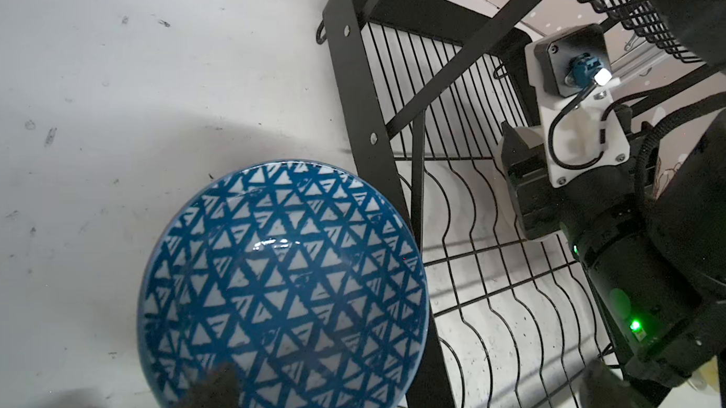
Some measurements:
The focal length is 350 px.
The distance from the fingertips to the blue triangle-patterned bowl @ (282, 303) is 11.5 centimetres.
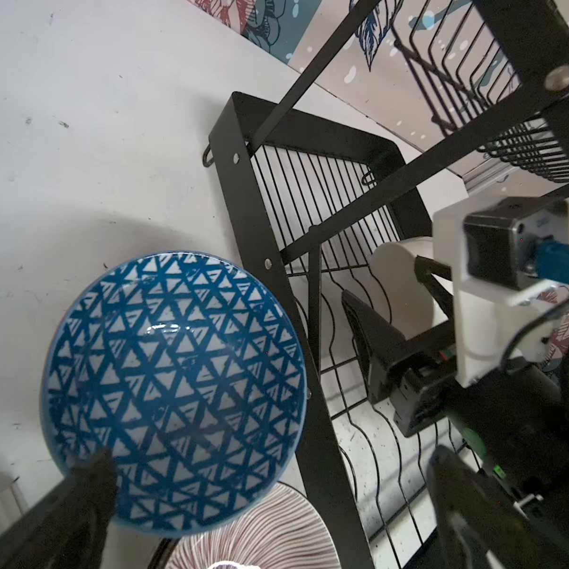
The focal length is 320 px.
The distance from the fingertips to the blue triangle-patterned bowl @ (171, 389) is 10.5 centimetres.
